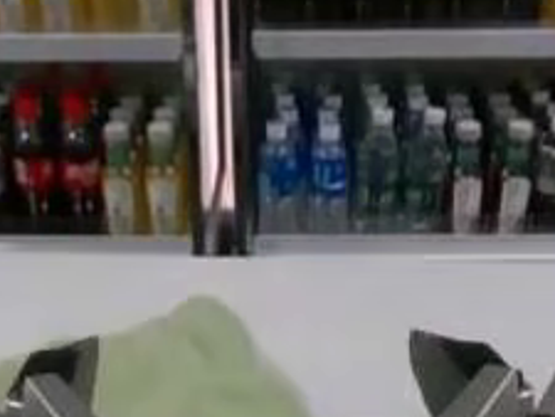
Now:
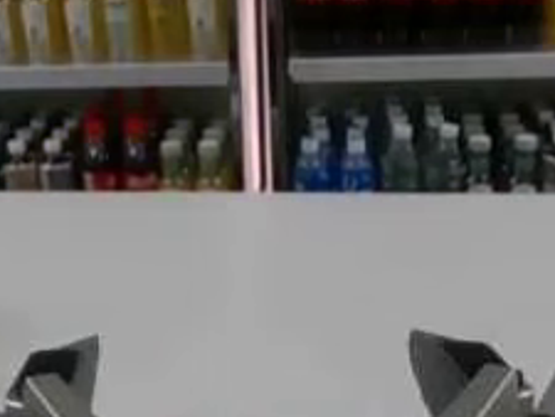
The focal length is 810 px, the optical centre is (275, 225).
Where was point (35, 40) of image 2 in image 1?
out of view
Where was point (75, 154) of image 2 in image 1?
[4, 137]
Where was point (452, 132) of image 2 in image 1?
[438, 117]
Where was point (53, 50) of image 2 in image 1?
out of view
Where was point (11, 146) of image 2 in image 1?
out of view
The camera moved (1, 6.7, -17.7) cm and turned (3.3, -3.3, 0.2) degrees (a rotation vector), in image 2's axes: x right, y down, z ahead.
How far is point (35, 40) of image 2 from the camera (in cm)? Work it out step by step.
In image 1: out of view, so can't triangulate
Depth by eye ≈ 140.0 cm
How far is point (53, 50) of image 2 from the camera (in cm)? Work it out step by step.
In image 1: out of view, so can't triangulate
Depth by eye ≈ 140.5 cm
